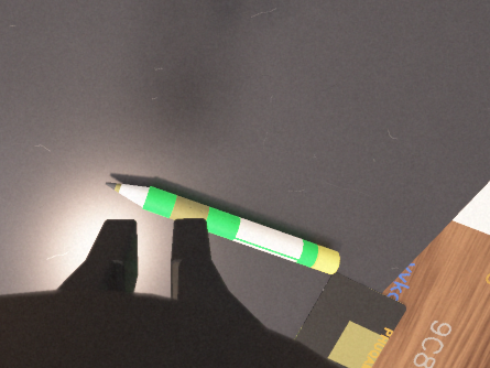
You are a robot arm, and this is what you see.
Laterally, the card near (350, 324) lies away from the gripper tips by 11.4 cm to the right.
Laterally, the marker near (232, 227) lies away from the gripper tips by 3.7 cm to the right.
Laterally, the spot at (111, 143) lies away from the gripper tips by 3.5 cm to the left.
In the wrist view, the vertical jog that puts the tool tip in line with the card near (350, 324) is 10.9 cm down.
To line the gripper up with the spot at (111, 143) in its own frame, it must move 0.8 cm up.
